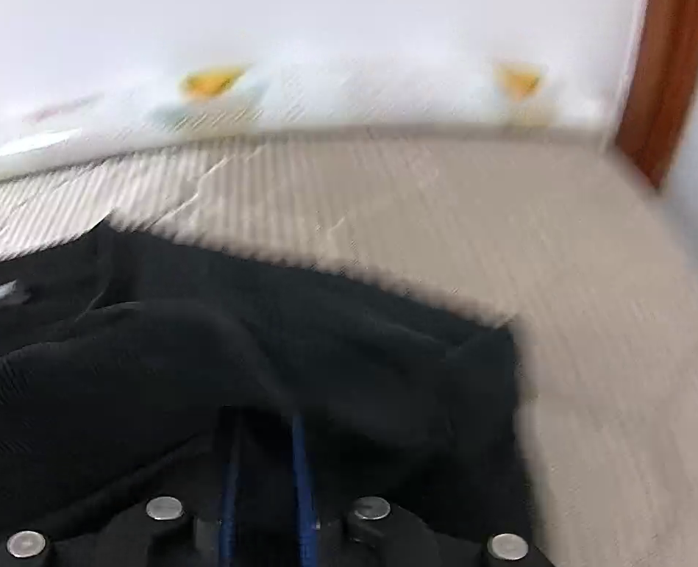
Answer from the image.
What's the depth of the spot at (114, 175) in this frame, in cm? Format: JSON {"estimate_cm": 29}
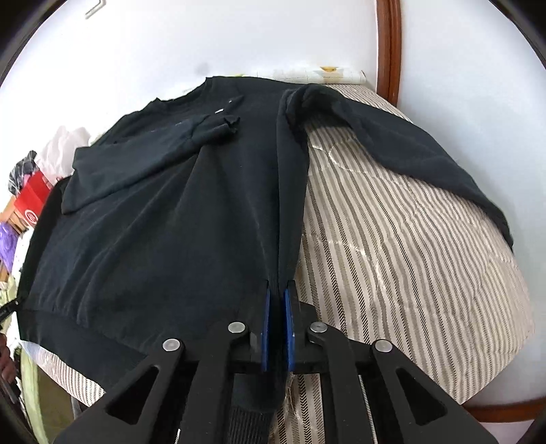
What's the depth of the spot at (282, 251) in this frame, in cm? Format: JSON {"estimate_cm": 14}
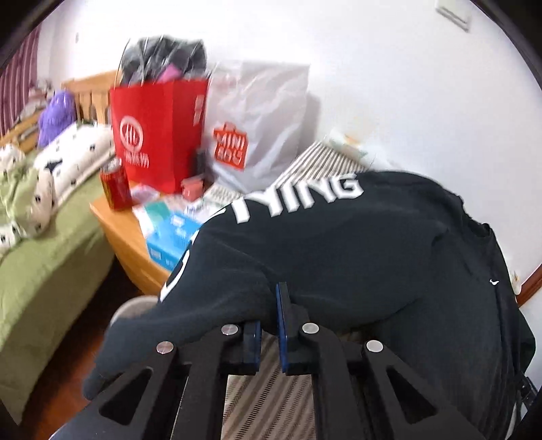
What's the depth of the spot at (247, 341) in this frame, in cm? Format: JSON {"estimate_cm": 8}
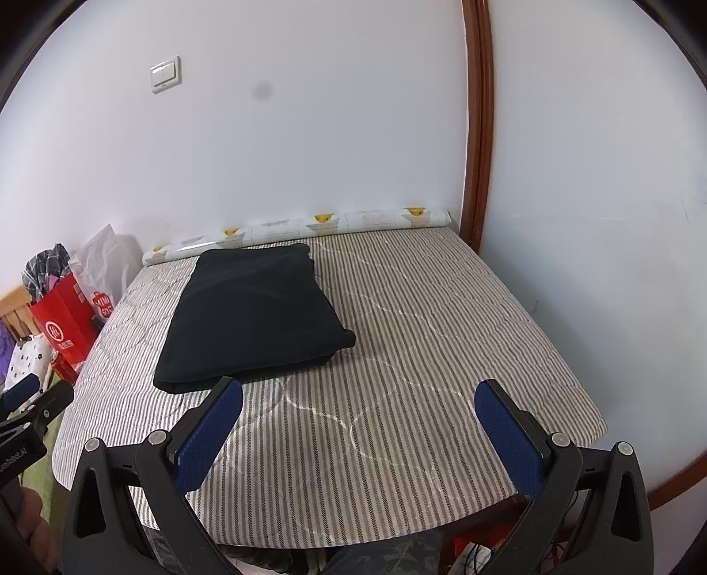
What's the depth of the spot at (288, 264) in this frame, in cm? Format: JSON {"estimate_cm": 43}
